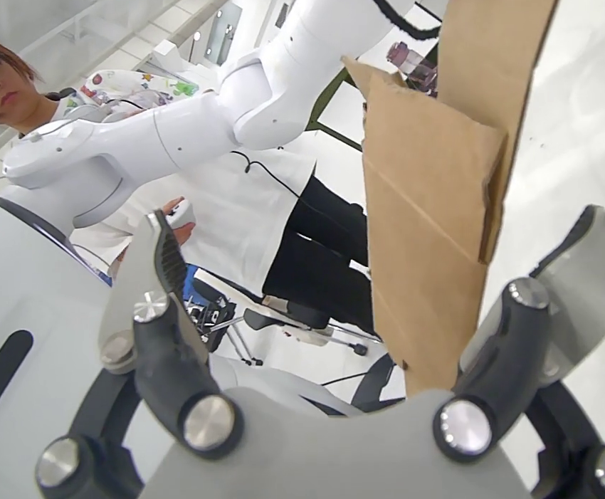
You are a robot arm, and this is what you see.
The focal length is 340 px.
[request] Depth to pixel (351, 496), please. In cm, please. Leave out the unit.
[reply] 5.6
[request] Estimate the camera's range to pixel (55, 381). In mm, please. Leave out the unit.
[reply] 353
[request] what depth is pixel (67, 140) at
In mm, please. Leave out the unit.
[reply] 443
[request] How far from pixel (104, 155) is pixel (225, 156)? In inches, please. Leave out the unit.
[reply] 14.0
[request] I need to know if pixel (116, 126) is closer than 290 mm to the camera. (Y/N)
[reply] N
